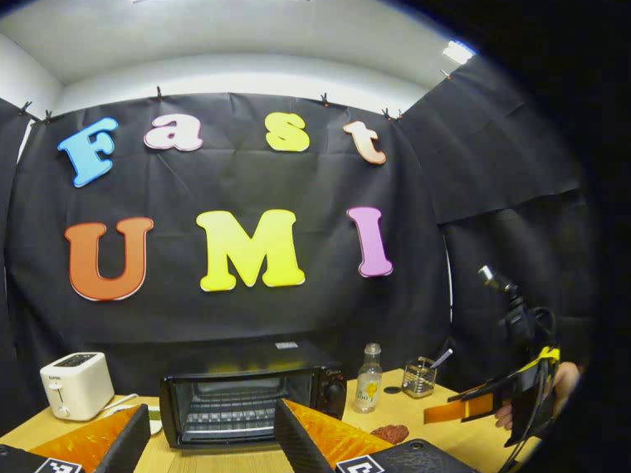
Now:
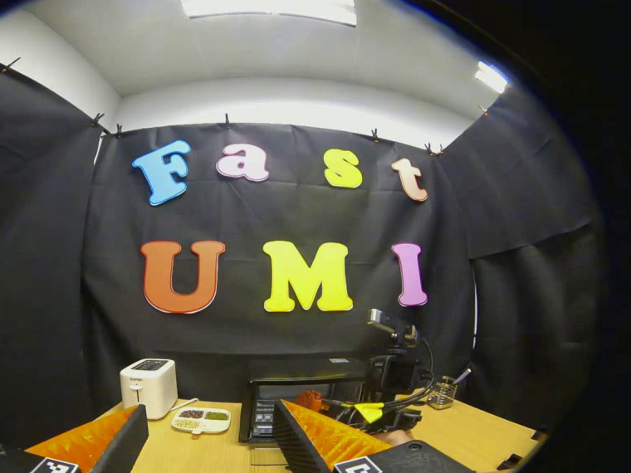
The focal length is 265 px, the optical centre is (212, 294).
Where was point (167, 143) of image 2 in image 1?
[94, 122]
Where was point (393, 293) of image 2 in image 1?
[351, 262]
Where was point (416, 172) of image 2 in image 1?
[372, 134]
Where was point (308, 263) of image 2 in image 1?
[249, 234]
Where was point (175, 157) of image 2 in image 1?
[101, 135]
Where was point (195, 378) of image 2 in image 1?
[131, 372]
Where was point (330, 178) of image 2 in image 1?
[273, 142]
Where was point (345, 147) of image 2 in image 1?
[290, 110]
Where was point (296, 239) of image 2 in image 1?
[235, 208]
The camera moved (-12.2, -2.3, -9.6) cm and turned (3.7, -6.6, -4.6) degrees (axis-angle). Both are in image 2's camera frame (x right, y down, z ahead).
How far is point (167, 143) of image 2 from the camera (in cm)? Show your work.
Same point in image 1: (94, 122)
Lens distortion: too large to triangulate
Estimated depth ≈ 100.8 cm
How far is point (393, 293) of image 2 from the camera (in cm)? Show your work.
Same point in image 1: (351, 262)
Lens distortion: too large to triangulate
Estimated depth ≈ 83.7 cm
